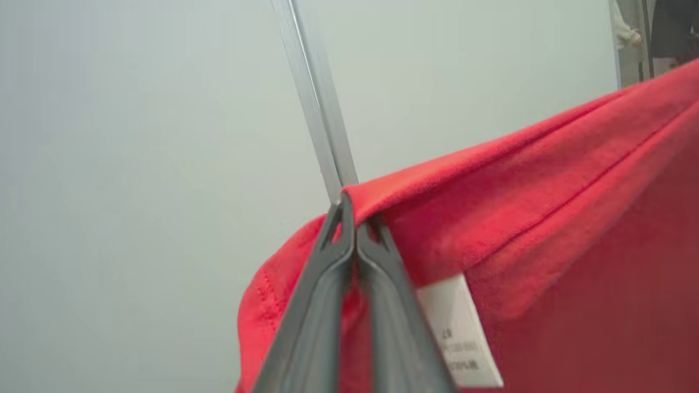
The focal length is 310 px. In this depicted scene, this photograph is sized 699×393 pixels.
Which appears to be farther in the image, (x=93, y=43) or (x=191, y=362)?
(x=191, y=362)

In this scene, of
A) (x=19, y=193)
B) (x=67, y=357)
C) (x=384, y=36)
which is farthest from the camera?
(x=384, y=36)

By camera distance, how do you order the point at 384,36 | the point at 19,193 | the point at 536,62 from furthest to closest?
the point at 536,62 → the point at 384,36 → the point at 19,193

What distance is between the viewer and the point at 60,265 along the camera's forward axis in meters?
0.404

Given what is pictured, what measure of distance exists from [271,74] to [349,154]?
0.640ft

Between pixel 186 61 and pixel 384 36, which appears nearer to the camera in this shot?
pixel 186 61

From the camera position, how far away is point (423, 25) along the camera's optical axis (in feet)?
1.914

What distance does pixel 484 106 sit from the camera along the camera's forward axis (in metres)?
0.667

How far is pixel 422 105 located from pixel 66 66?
0.576m

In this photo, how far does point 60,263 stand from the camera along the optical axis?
0.403 metres

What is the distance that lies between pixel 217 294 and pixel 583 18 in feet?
3.350

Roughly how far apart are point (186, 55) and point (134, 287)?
14.06 inches

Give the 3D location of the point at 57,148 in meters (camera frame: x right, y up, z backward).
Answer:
(-0.392, 0.065, -0.385)

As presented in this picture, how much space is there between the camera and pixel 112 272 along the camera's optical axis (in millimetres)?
433

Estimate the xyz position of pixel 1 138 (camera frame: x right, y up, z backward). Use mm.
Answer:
(-449, 75, -358)

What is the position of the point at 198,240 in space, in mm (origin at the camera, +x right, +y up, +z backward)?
(-241, -70, -482)

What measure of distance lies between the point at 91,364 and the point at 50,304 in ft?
0.359

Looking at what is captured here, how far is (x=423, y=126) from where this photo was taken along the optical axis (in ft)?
2.059

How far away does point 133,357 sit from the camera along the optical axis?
46.0 cm

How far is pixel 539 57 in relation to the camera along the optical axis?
70.1 centimetres

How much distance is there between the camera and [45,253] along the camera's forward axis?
39.4 centimetres

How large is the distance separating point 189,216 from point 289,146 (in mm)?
194

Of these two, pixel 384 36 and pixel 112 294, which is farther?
pixel 384 36
